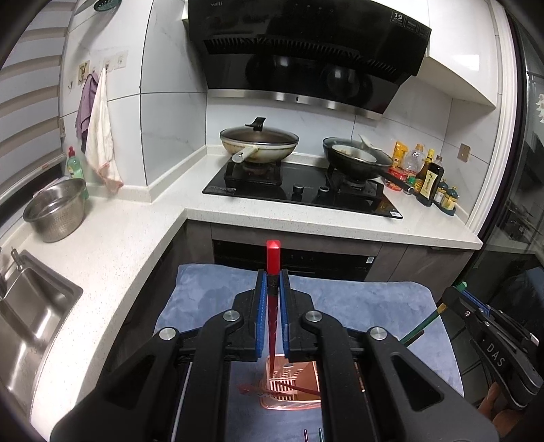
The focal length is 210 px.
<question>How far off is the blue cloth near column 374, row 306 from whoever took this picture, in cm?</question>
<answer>43.6</answer>
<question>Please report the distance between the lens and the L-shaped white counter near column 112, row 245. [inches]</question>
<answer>16.7</answer>
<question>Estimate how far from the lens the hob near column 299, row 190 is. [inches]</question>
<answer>28.8</answer>
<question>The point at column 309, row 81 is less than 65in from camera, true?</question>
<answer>yes</answer>
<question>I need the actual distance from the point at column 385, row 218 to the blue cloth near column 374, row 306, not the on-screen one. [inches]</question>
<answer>15.0</answer>
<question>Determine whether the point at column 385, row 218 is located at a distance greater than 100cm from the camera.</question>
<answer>no</answer>
